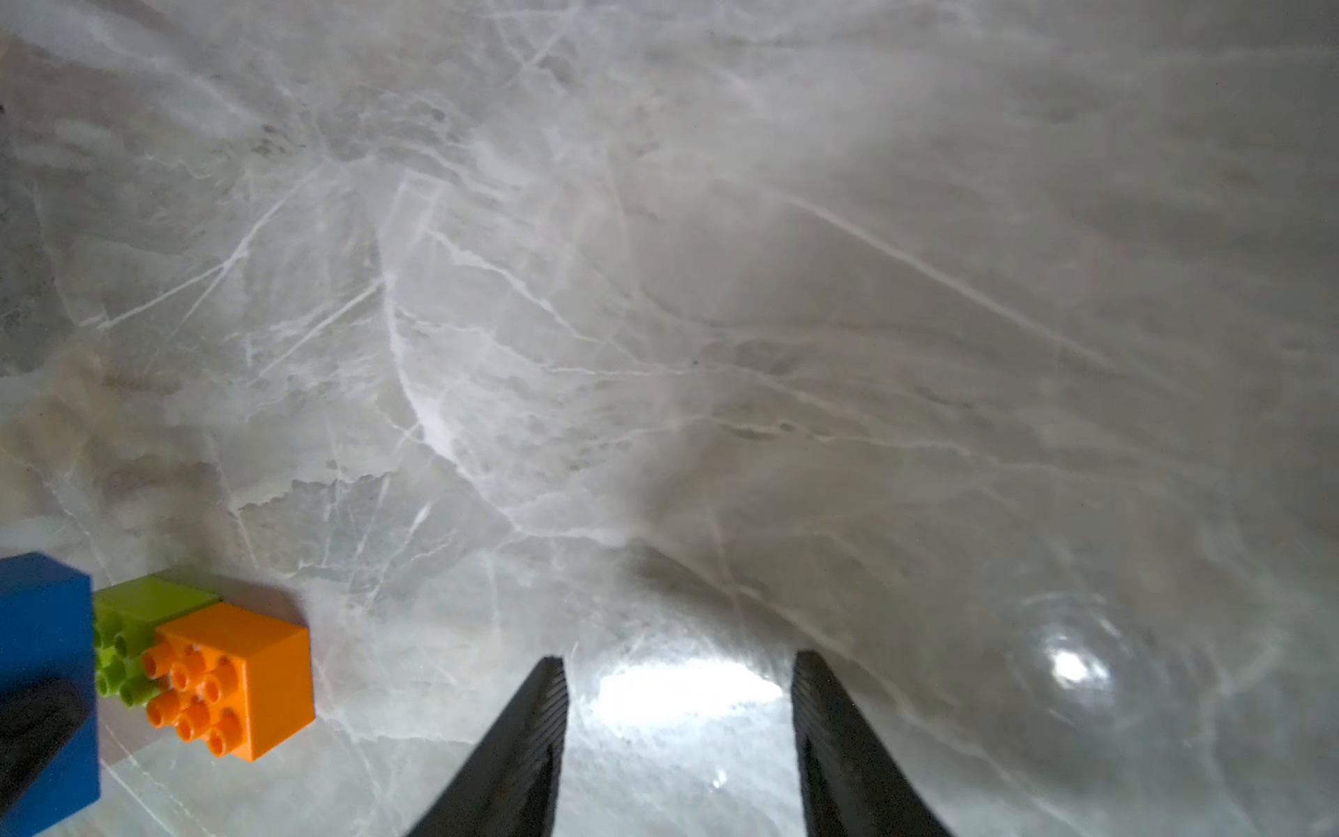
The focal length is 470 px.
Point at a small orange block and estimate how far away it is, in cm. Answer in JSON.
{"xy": [230, 658], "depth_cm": 14.5}
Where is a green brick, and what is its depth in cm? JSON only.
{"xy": [141, 602], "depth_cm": 17.0}
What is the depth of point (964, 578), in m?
0.092
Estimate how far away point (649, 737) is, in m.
0.119
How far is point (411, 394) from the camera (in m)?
0.135
